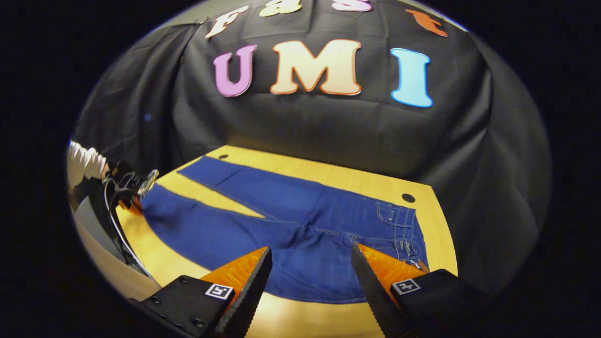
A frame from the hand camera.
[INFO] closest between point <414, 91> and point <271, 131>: Point <414, 91>
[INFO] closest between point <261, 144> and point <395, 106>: Point <395, 106>
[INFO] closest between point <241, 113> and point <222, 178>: Point <222, 178>
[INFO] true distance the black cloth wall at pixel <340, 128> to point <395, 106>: 24.5 centimetres
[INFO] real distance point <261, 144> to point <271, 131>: 9.9 centimetres
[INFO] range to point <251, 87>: 62.4 centimetres
